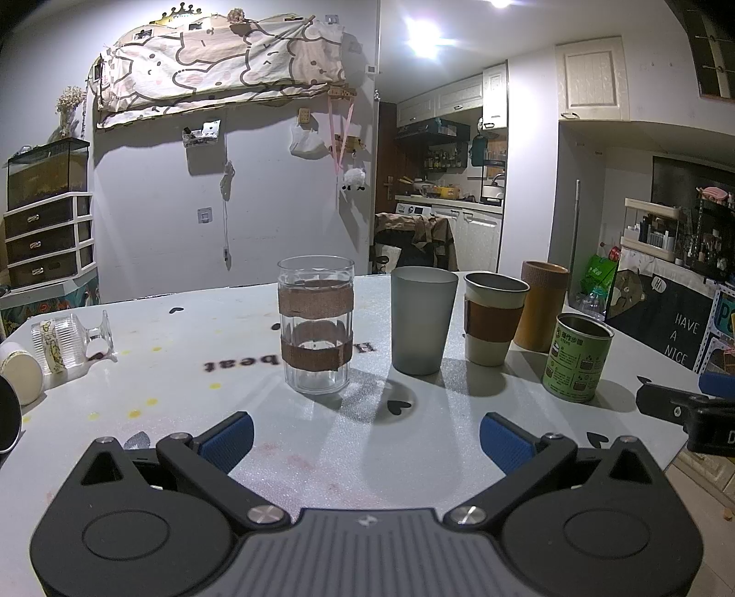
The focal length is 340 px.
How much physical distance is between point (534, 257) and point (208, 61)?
190.5 cm

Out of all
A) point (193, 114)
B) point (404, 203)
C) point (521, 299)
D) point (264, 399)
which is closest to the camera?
point (264, 399)

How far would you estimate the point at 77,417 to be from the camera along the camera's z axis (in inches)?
10.20

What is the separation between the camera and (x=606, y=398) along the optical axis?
1.108 feet

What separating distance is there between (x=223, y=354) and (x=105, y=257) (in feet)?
3.47

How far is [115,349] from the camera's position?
403mm

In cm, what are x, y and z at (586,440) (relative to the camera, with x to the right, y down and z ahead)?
(21.5, 10.3, 27.3)

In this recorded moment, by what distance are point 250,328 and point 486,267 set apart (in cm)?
207.3

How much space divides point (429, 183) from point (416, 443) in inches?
131.05

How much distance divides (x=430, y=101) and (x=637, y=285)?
2.37 m

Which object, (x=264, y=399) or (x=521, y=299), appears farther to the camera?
(x=521, y=299)

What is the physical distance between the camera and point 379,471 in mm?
249

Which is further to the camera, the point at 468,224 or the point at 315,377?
the point at 468,224

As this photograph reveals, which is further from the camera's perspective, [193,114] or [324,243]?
[324,243]

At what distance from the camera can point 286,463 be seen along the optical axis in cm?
25.2

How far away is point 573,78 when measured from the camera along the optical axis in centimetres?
115.6

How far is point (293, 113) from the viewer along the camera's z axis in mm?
1064

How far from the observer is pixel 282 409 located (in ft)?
1.04

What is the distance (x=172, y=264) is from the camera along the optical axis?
3.706ft

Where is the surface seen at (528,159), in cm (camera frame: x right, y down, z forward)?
(95.9, -104.4, 167.5)

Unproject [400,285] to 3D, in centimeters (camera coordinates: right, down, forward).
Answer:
(3.5, -5.1, 35.1)

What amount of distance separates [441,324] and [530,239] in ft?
5.84

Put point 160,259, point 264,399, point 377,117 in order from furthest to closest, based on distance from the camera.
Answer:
point 377,117, point 160,259, point 264,399
